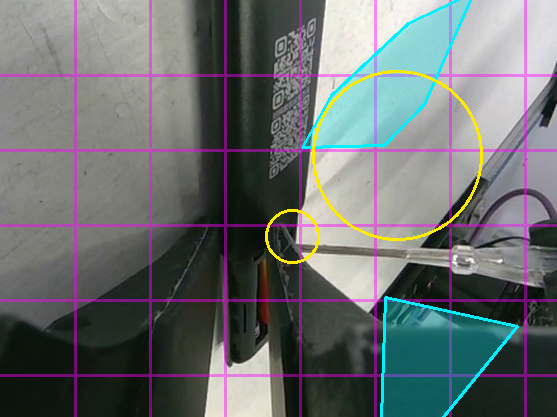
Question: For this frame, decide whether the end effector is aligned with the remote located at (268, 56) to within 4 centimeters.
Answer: No

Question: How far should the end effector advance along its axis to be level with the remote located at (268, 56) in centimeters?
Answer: Approx. 1.1 centimeters

